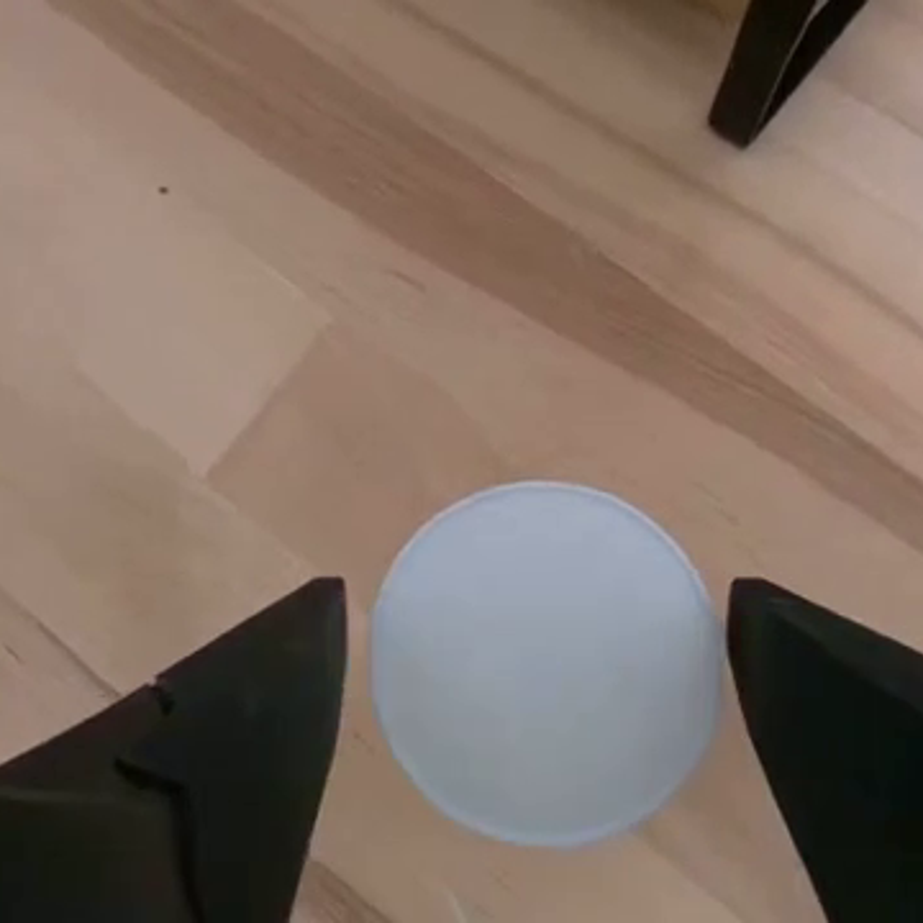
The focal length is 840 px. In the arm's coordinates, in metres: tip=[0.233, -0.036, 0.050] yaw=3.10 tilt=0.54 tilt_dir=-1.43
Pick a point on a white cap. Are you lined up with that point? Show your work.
White cap: at (544, 629)
Going straight down, the gripper lands at: (549, 608)
Offset right in the image ≈ -0.001 m
Offset up in the image ≈ -0.003 m
Image right, in the arm's axes = (cos(yaw), sin(yaw)) = (cos(3.10), sin(3.10)) = (-0.999, 0.042)
Image up, in the arm's axes = (-sin(yaw), cos(yaw)) = (-0.042, -0.999)
Move = offset right · image right + offset up · image up = -0.001 · (-0.999, 0.042) + (-0.003) · (-0.042, -0.999) = (0.001, 0.003) m
Target = tip + move = (0.233, -0.036) + (0.001, 0.003) = (0.234, -0.033) m
Length of the move = √(0.001² + 0.003²) = 0.003 m
Lined up (within 0.02 m)? 0.003 < 0.02, so yes
